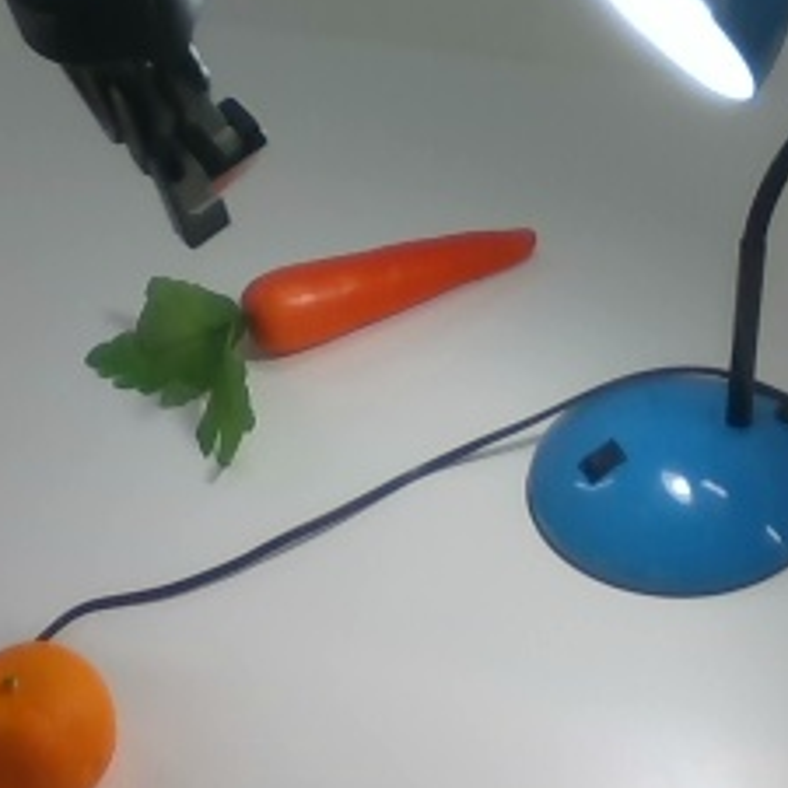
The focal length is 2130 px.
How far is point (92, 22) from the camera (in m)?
0.747
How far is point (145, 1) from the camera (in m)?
0.749
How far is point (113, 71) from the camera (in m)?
0.803
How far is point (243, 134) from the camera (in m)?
0.777
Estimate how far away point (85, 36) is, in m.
0.752
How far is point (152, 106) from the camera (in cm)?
78.9
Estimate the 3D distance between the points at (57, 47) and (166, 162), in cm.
8.6
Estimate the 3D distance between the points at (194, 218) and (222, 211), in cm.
1.4
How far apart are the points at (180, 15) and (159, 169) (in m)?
0.088
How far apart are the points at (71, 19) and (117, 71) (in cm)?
5.6
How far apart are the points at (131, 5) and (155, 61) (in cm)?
2.8
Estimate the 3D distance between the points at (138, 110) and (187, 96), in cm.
2.8
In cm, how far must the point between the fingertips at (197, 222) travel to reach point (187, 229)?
1.4
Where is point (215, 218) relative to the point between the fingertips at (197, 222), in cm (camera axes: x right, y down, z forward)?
0.8, -0.2, -1.6
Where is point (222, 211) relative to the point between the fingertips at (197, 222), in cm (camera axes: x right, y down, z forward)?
1.0, -0.5, -1.6
